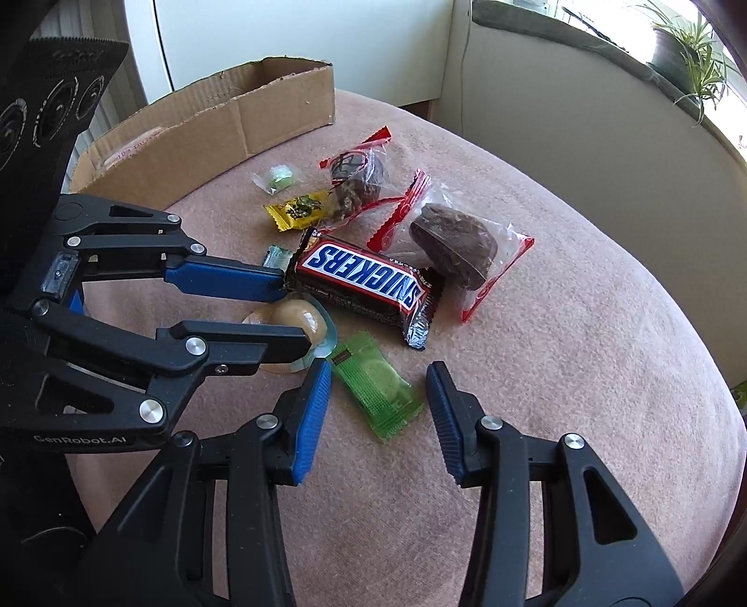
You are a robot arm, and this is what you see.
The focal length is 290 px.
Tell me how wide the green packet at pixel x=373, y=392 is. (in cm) Looks like 2.1 centimeters.
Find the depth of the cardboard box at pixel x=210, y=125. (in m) I'd estimate 0.162 meters.
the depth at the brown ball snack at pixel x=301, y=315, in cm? Estimated at 12.5 centimeters.
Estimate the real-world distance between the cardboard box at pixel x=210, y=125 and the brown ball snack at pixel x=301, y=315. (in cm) They're about 16.7 centimeters apart.
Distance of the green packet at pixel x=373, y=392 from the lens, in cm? Estimated at 11.8 centimeters.
